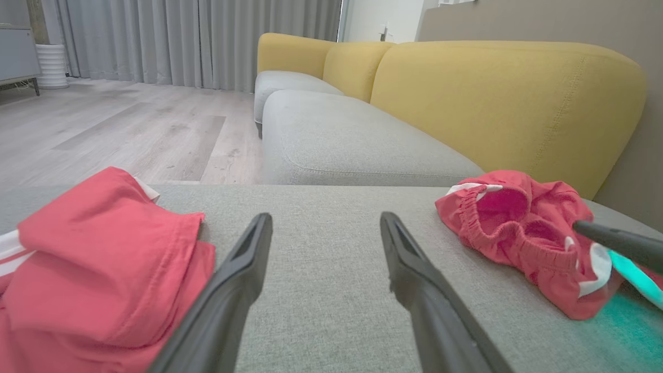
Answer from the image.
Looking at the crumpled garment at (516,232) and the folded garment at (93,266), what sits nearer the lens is the folded garment.
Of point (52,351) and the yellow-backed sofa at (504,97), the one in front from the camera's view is point (52,351).
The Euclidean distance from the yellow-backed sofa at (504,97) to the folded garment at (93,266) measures 908 mm.
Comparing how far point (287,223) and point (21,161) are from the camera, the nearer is point (287,223).
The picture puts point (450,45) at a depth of 1068 mm.
